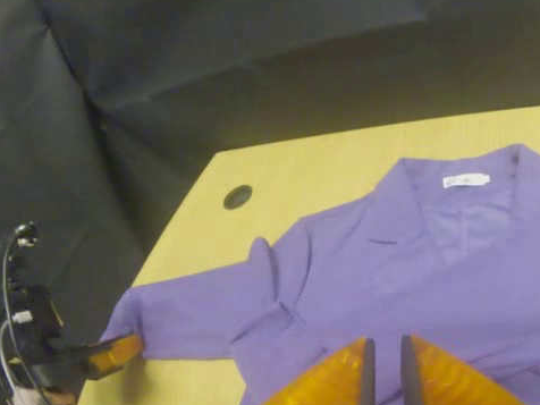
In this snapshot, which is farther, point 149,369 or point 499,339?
point 149,369

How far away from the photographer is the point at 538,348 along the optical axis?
0.211m

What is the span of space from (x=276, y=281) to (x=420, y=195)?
0.210 metres

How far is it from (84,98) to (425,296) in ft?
2.915

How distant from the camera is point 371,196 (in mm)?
439

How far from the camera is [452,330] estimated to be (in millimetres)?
276

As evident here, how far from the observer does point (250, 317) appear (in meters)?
0.406

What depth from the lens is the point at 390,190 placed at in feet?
1.395

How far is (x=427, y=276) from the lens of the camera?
33.4 cm

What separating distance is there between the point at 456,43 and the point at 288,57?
0.852 ft

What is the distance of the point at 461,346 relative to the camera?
25.8cm

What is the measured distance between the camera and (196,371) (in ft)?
1.290

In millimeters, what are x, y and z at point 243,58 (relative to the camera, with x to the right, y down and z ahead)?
(-58, -271, 577)

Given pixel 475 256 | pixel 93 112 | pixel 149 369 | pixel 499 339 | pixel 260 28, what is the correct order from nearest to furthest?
1. pixel 499 339
2. pixel 475 256
3. pixel 149 369
4. pixel 260 28
5. pixel 93 112

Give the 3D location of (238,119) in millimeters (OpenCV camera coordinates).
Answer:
(-66, -179, 697)

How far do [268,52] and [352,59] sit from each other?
0.464ft

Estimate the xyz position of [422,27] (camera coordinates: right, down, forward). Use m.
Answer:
(0.188, -0.267, 0.403)

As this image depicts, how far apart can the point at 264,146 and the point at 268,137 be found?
2.1 centimetres

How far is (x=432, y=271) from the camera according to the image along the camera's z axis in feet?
1.095

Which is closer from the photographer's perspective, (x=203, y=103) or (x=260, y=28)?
(x=260, y=28)

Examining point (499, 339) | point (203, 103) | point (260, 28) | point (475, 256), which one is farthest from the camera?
point (203, 103)

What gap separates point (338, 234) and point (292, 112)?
11.88 inches

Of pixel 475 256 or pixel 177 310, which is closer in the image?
pixel 475 256
